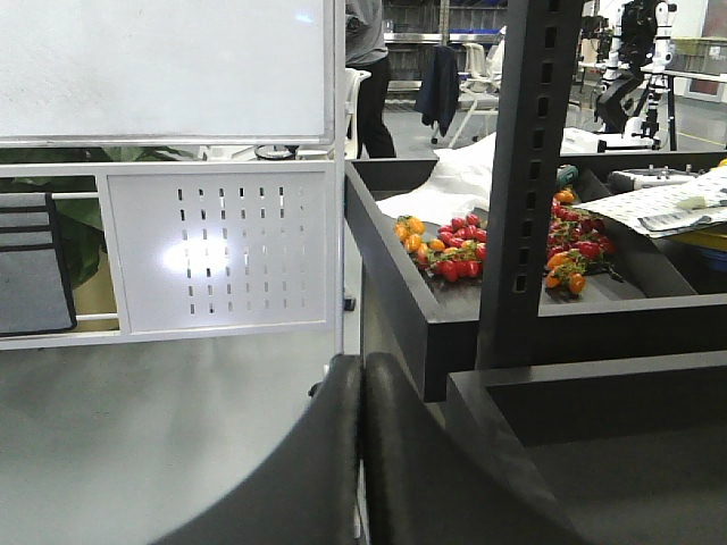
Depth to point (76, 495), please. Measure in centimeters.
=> 132.4
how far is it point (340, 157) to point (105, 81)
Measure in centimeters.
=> 44.4
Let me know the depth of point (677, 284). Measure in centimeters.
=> 77.1
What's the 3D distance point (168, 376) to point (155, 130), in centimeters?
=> 97.3
